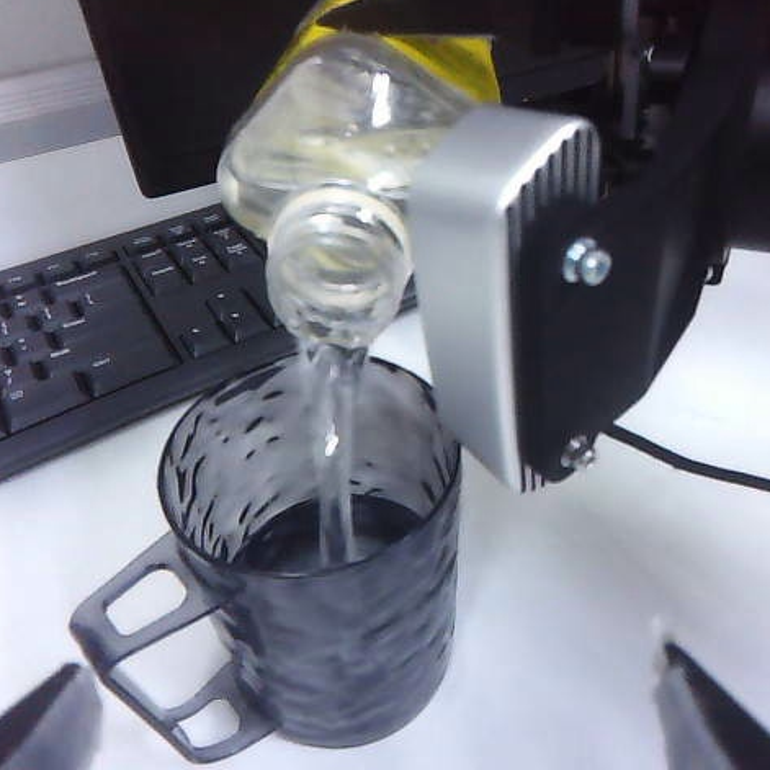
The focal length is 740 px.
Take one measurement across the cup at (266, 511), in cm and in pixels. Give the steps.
Physical size ≈ 11.2 cm
Endpoints: (262, 736), (269, 368)
Size in pixels = sqrt((269 - 262)^2 + (736 - 368)^2) = 368 px
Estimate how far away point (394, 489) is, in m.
0.248
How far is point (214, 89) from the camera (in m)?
0.310
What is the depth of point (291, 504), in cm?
25.2
